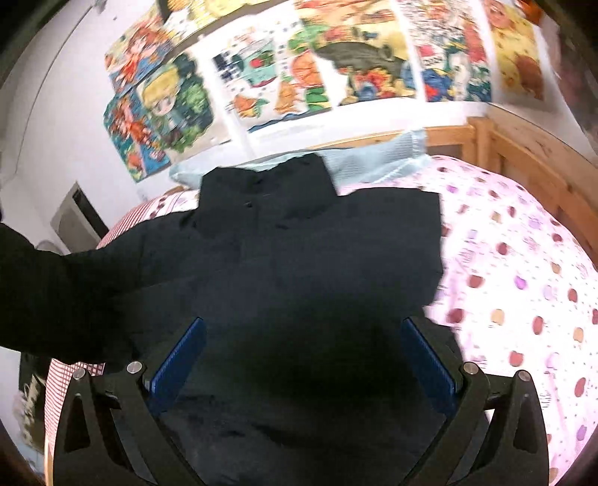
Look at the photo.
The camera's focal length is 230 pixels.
Please compare the spot at pixel (x=474, y=205) and the spot at pixel (x=408, y=288) and say which is nearer to the camera.
Answer:
the spot at pixel (x=408, y=288)
please estimate depth for the spot at pixel (x=479, y=310)
Answer:
~7.0 inches
What distance is the spot at pixel (x=362, y=113) from the camera at?
Answer:
~21.4 inches
How much further from the camera does the spot at pixel (x=247, y=123) appear to be than the spot at pixel (x=160, y=263)?
Answer:
~11.2 inches
What's the depth to the spot at pixel (x=243, y=70)?
Answer:
~18.9 inches
What is the Euclidean distance between the spot at pixel (x=479, y=310) and the spot at pixel (x=474, y=205)?
Answer:
~6.5 inches
Please estimate how far the spot at pixel (x=408, y=288) lies from the spot at pixel (x=160, y=263).
Answer:
~13.3 inches
Find the distance between the spot at pixel (x=243, y=70) and the spot at pixel (x=362, y=113).
Answer:
~14.2 inches
